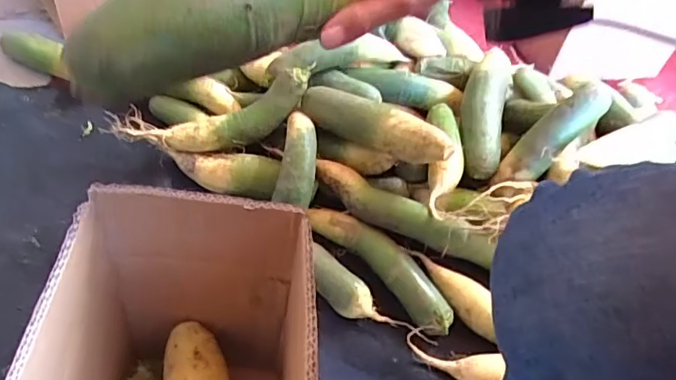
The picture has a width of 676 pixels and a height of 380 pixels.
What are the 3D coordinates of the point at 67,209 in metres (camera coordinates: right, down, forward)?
(-0.383, 0.028, 0.717)

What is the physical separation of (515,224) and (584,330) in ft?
0.207

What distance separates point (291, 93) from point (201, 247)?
444 mm

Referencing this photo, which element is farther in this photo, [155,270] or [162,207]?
[155,270]

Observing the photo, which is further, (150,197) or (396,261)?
(396,261)

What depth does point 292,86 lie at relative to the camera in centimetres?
76.0

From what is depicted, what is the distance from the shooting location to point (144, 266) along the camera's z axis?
1.244 feet

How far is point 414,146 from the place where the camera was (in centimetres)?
68.0

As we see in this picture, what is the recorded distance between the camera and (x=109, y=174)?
76.2 centimetres

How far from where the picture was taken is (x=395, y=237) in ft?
2.384

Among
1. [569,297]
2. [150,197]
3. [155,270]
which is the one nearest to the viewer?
[569,297]

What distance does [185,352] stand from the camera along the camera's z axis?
0.413 meters

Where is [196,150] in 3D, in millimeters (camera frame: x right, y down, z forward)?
(-209, -59, 758)

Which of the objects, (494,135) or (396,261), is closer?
(396,261)

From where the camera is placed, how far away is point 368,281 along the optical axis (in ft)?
2.249

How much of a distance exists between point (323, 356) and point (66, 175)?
462mm

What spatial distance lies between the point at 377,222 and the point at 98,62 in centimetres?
51.0

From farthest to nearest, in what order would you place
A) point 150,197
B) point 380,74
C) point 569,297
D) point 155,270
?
point 380,74 > point 155,270 > point 150,197 > point 569,297

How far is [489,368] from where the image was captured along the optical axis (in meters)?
0.625

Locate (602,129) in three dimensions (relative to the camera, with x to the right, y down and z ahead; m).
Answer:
(0.371, -0.085, 0.764)

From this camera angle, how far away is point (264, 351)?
48.2 cm

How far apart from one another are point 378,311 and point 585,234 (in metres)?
0.445

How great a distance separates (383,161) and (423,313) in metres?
0.223
